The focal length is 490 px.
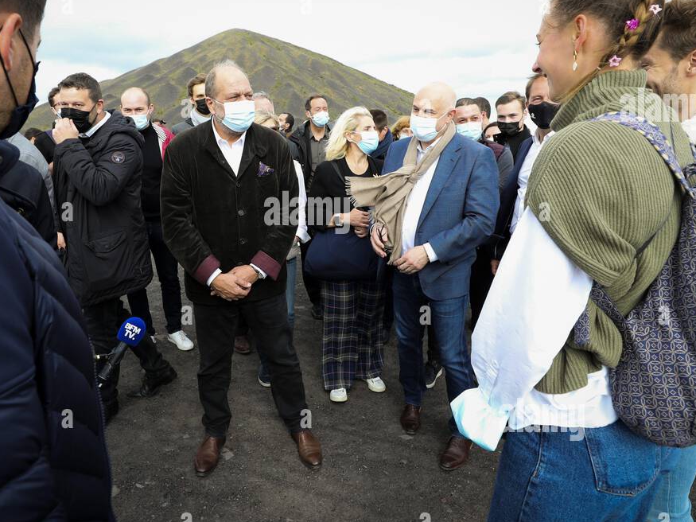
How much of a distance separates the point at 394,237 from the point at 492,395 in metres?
2.21

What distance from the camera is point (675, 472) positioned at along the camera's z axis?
191 cm

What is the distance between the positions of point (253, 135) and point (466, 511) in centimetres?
276

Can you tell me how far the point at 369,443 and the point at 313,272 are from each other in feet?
4.80

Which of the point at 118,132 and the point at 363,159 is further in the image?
the point at 363,159

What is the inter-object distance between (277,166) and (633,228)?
2.48 metres

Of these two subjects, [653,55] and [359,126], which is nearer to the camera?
[653,55]

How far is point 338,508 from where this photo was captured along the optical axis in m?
3.09

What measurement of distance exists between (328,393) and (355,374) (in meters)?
0.34

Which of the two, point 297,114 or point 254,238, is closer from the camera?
point 254,238

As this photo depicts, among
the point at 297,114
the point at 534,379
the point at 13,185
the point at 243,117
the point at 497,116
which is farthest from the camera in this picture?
the point at 297,114

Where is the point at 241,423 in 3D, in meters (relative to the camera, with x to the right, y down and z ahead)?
(-0.88, 1.32, 3.95)

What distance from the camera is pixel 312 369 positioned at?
16.1 ft

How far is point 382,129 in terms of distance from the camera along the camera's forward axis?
6563mm

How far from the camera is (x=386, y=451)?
12.1 feet

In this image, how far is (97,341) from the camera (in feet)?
12.5

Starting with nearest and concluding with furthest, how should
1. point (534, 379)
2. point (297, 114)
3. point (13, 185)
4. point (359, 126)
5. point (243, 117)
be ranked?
point (534, 379) → point (13, 185) → point (243, 117) → point (359, 126) → point (297, 114)

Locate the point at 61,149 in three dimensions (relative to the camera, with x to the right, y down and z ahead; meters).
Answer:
(-2.17, -0.84, 3.51)

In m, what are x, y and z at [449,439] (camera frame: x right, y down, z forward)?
(0.75, 1.36, 3.84)

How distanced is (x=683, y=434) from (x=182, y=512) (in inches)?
108

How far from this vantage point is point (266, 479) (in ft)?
10.9

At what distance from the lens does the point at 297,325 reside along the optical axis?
6.00m

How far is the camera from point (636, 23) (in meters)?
1.45
